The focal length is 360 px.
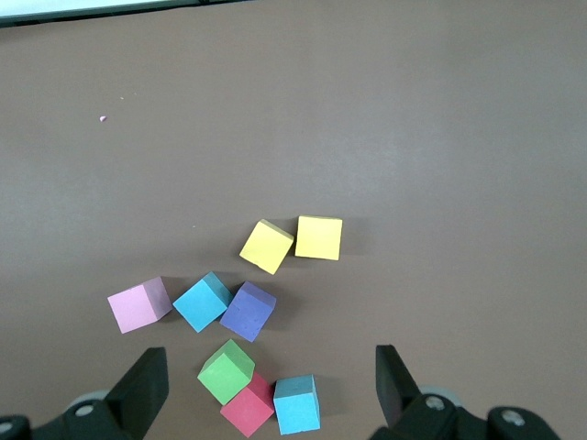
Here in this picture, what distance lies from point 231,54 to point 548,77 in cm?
50.3

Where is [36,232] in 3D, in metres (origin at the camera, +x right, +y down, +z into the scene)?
(-0.437, 0.018, 0.592)

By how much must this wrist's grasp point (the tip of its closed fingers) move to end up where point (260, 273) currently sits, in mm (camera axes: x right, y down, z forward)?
(-48, 26, 422)

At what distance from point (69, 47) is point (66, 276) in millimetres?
379

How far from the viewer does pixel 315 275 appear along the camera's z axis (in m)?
0.582

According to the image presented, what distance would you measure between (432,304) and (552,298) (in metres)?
0.194

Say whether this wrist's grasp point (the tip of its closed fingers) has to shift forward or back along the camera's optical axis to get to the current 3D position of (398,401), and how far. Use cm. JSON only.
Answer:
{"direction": "back", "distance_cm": 4.8}

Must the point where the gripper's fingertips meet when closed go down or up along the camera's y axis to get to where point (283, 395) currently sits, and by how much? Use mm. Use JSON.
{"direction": "down", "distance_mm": 210}

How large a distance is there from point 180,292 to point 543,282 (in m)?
0.595

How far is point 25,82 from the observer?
22.81 inches

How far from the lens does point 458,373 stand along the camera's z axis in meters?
0.582

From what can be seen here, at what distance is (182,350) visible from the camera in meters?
0.596

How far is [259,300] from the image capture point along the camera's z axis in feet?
1.737

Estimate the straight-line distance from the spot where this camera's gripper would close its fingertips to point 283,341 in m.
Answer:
0.448

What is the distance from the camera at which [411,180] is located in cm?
56.9

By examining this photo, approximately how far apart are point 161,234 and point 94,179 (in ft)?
0.472

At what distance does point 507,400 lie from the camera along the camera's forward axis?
0.581 m

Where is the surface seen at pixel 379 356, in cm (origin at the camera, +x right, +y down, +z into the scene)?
(3.4, 5.4, 14.2)

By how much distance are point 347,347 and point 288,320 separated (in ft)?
0.352

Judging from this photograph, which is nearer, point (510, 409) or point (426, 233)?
point (510, 409)

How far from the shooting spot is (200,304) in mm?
529

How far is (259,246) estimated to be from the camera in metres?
0.520

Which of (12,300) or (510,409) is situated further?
(12,300)

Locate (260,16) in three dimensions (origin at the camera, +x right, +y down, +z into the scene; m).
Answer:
(-0.057, -0.327, 0.563)
